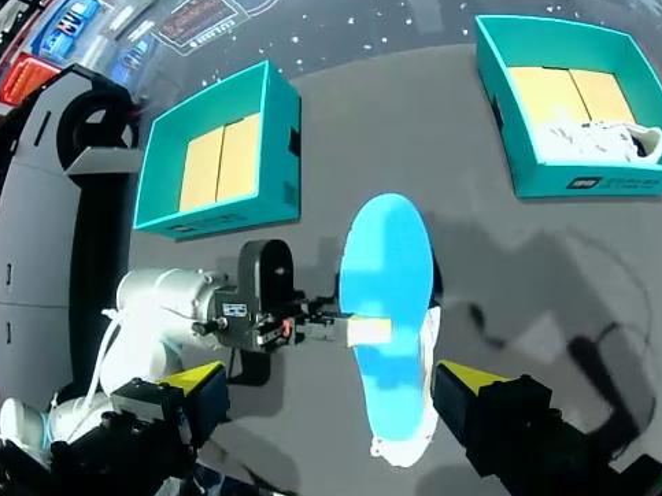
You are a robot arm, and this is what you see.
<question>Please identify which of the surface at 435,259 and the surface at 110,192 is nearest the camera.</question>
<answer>The surface at 435,259.</answer>
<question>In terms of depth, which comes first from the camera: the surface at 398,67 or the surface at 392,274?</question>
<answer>The surface at 392,274.</answer>
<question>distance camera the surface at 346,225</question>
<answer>52 centimeters.</answer>
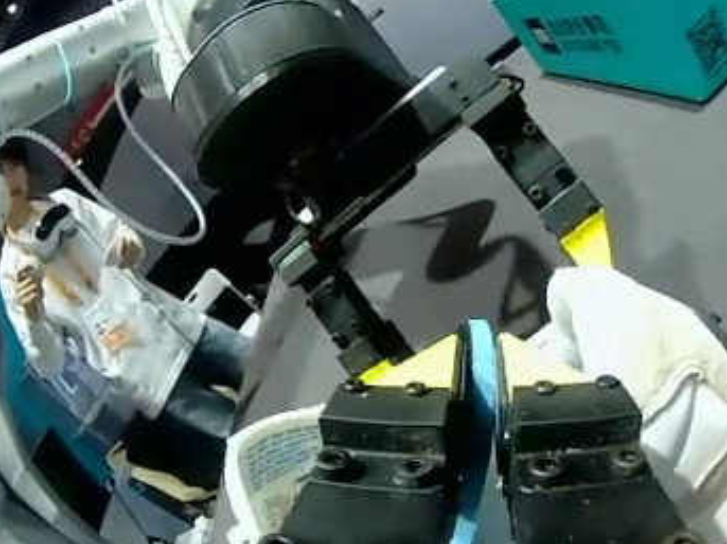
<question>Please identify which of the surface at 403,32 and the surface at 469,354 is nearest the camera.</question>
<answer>The surface at 469,354.</answer>
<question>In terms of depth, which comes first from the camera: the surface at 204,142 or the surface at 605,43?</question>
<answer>The surface at 204,142.</answer>
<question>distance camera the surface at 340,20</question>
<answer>14 centimeters.</answer>
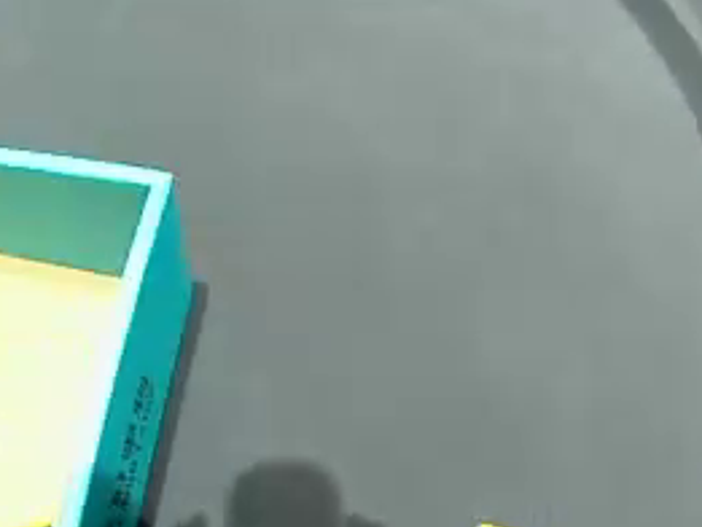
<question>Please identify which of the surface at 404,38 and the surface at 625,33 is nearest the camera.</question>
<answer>The surface at 404,38.</answer>
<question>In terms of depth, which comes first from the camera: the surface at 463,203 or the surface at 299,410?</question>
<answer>The surface at 299,410.</answer>
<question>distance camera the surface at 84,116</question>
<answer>41 centimeters.</answer>
